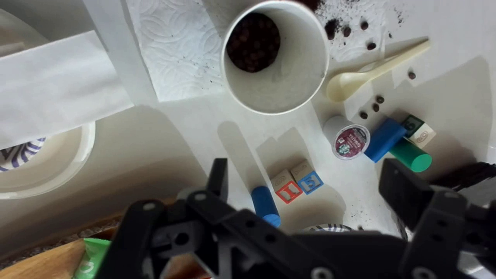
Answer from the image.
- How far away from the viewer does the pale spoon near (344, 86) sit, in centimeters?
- 36.2 cm
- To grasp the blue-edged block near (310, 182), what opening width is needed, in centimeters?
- 3.0 cm
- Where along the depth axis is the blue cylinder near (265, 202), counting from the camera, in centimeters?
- 38.4 cm
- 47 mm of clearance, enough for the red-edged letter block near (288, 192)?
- Yes
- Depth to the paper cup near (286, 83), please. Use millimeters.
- 275 mm
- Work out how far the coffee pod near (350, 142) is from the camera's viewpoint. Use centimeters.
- 34.9 cm
